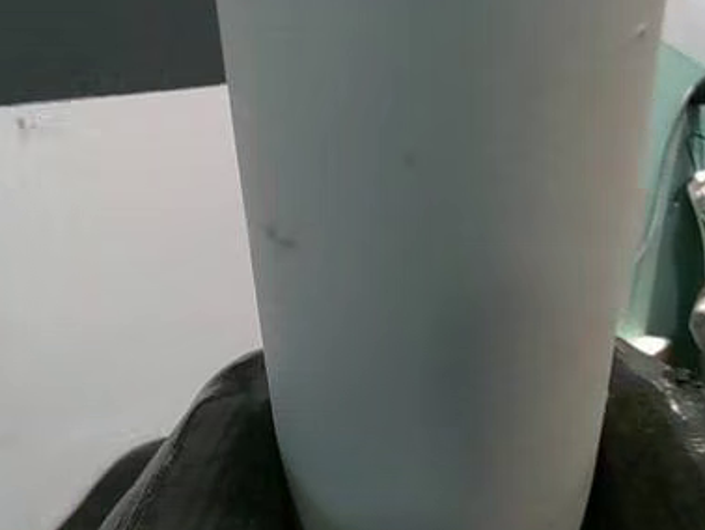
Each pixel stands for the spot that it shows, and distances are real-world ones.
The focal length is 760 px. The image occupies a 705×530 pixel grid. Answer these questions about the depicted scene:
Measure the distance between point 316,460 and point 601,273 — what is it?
0.03 meters

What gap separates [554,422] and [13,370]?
1.849 feet

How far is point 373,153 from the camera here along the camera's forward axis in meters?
0.05

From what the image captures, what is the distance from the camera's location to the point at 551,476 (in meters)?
0.06

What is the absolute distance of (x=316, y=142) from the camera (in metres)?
0.06

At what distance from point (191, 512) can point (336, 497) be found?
13 mm

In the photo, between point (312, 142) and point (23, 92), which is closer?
point (312, 142)

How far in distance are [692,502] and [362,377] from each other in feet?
0.09

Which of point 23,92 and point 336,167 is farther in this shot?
point 23,92

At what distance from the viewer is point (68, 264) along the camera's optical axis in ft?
1.91

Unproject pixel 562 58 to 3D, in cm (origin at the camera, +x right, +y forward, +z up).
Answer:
(1.5, 5.2, 1.4)

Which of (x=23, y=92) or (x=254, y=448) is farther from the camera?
(x=23, y=92)

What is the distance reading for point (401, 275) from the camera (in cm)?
5.6

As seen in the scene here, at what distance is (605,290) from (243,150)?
0.03 m

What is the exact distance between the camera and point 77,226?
585 mm

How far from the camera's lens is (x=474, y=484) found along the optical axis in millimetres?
62

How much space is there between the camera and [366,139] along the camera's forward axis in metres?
0.05

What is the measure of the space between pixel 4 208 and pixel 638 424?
55.1 cm

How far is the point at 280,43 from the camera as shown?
5.6cm

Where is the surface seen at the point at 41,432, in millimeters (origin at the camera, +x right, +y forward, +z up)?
(-239, 573, -128)

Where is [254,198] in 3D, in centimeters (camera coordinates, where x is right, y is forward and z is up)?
(-0.8, 6.2, 0.5)
